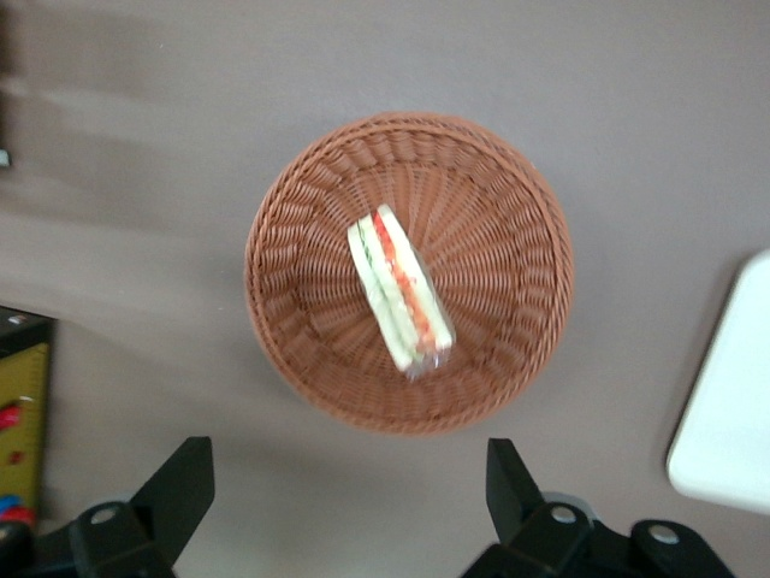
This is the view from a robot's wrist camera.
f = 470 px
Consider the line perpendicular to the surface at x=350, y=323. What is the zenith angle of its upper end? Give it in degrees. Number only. 1
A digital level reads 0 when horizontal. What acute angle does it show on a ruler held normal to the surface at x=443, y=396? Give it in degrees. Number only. 38
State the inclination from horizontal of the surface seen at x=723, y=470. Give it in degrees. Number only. 2
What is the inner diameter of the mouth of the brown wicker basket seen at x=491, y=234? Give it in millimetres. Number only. 274
